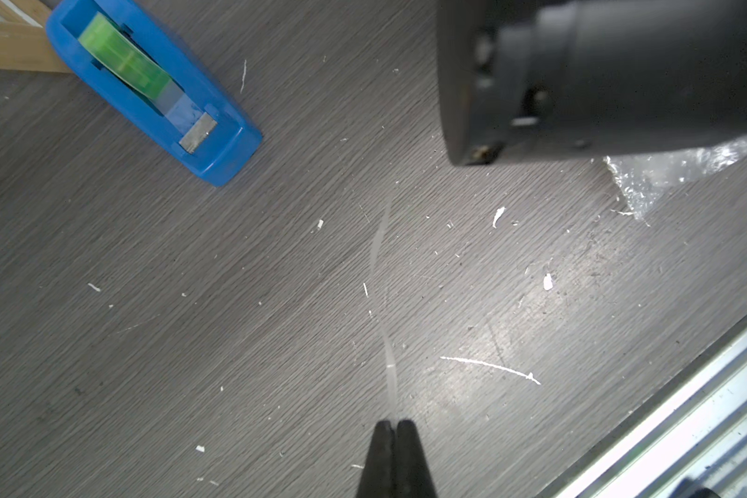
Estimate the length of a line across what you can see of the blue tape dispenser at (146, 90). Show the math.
Actual size ≈ 5.4 cm
Opposite edges: (125, 115), (184, 46)
Apparent size = √((184 − 125)² + (115 − 46)²) = 91 px
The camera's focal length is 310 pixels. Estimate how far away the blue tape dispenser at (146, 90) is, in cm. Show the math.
Distance = focal length × actual size / apparent size = 310 × 5.4 / 91 = 18.4 cm
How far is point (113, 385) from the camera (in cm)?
23.6
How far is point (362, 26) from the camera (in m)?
0.23
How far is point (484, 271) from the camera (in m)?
0.24
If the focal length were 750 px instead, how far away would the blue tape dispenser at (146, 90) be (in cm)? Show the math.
Distance = focal length × actual size / apparent size = 750 × 5.4 / 91 = 44.5 cm
